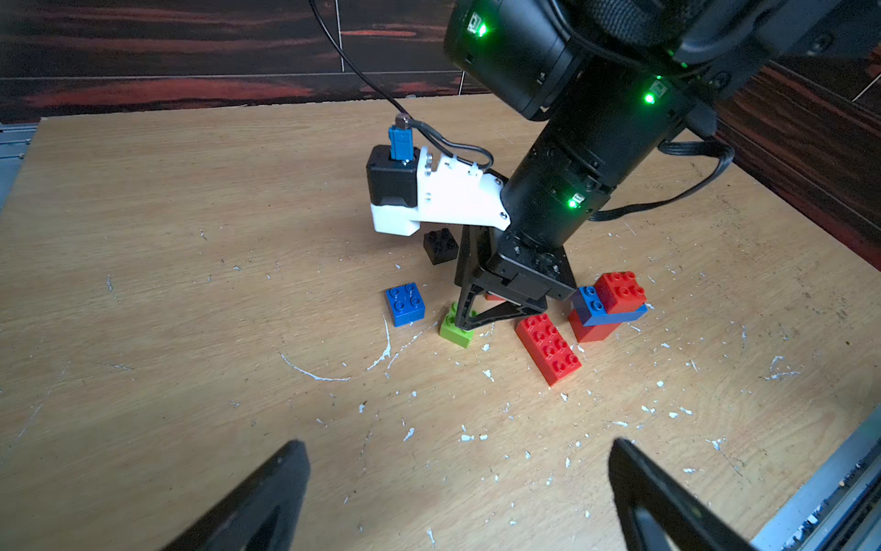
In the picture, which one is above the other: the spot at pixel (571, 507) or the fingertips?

The fingertips.

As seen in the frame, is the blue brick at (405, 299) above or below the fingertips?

Above.

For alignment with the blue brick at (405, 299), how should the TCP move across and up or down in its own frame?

4.4 centimeters left, 6.9 centimeters down.

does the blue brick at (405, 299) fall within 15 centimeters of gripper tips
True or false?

False.

